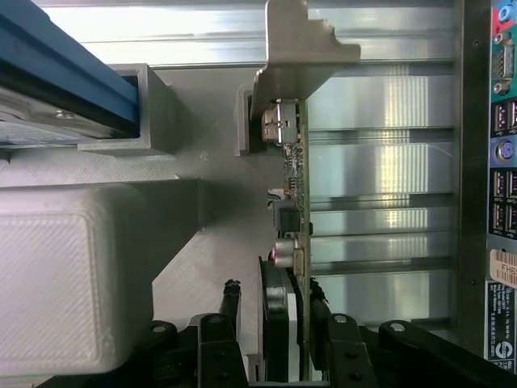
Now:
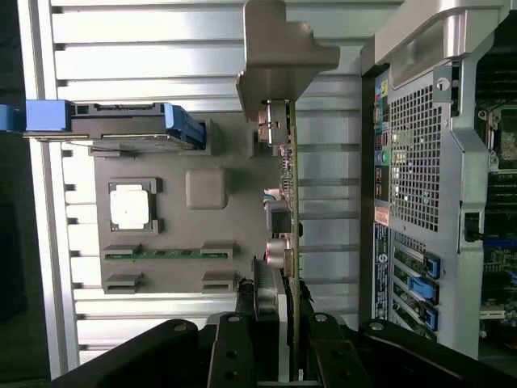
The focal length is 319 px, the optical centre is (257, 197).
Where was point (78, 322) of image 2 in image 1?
out of view
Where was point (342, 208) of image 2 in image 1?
[417, 251]
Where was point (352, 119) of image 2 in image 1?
[439, 79]
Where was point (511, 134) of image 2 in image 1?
out of view
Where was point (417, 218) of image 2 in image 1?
out of view
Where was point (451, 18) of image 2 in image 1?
out of view
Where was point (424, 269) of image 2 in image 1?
out of view
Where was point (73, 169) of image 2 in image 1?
out of view
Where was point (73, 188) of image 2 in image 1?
out of view
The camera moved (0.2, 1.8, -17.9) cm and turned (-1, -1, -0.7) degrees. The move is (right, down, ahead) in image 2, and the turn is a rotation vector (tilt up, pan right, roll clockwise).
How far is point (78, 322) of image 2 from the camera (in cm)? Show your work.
Match in image 1: out of view, so can't triangulate
Estimated depth ≈ 39.0 cm
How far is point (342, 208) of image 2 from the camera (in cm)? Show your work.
Match in image 1: (417, 251)
Lens distortion: small
Without the rotation = (417, 251) rotated by (1, 1, 0.7) degrees = (423, 248)
Parallax in x = 423 − 342 = 81 px
Pixels from centre = 423 − 257 = 166 px
Depth = (focal length × move right − pixels from centre × move ahead) ÷ parallax = (319 × 0.2 − 166 × (-17.9)) ÷ 81 = (63.8 − (-2971.4)) ÷ 81 = 3035.2 ÷ 81 = 37.5 cm
